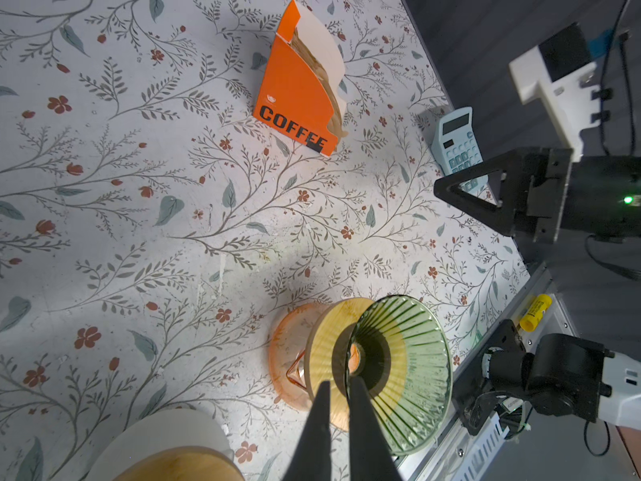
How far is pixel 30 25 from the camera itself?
27.4 centimetres

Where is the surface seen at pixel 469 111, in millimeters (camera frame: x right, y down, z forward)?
(286, -230, 495)

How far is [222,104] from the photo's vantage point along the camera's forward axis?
0.337 metres

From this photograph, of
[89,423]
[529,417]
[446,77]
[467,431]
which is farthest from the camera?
[446,77]

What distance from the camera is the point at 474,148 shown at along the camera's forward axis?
51.8 centimetres

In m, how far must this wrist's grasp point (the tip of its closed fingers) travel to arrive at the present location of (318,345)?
0.126

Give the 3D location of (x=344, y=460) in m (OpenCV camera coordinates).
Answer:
(0.029, 0.231, 0.303)

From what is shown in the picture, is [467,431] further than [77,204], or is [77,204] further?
[467,431]

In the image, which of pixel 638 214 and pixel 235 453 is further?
pixel 235 453

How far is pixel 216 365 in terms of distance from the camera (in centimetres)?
27.3

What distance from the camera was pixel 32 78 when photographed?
10.45 inches

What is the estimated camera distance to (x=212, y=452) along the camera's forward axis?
17.8 cm

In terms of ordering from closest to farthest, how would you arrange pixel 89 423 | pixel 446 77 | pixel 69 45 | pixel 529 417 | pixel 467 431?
pixel 89 423 < pixel 69 45 < pixel 467 431 < pixel 529 417 < pixel 446 77

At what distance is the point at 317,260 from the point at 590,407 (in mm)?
357

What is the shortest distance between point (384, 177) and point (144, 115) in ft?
1.033

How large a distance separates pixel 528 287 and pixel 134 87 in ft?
2.322

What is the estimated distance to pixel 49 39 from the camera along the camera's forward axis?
277mm

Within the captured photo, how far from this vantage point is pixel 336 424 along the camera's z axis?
19.5 centimetres

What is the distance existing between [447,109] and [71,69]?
578mm

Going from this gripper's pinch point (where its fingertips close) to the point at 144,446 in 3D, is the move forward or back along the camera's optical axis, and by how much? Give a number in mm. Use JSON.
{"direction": "forward", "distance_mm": 96}

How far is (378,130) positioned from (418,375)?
14.03 inches

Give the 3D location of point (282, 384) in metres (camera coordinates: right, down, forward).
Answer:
(-0.038, 0.140, 0.285)

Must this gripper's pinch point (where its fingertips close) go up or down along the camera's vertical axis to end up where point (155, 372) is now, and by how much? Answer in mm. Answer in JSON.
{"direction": "down", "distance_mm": 59}

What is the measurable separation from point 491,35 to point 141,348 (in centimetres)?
73.5

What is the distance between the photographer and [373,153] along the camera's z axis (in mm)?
425

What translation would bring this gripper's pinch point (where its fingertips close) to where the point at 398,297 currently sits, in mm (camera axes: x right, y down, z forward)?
(52, -12, 102)
